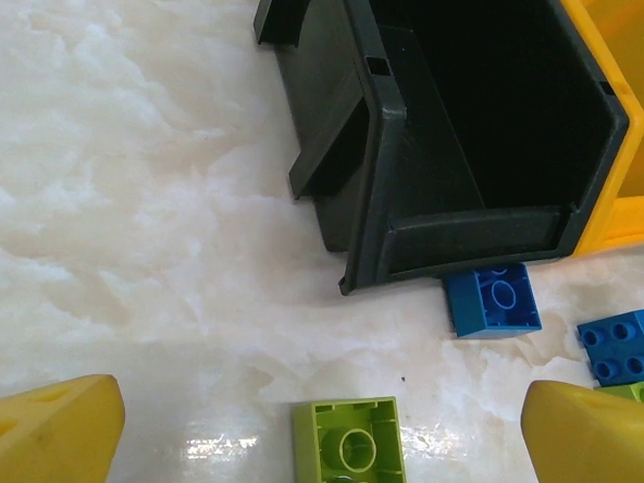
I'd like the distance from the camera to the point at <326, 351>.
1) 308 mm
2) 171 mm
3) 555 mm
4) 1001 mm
2) 171 mm
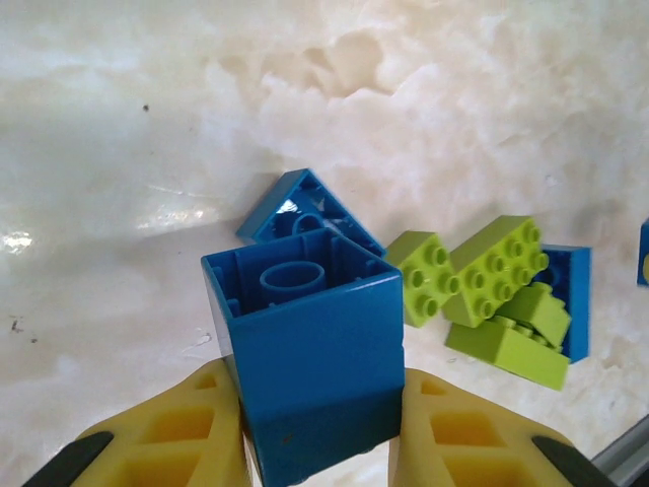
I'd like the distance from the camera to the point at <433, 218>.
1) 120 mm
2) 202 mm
2) 202 mm
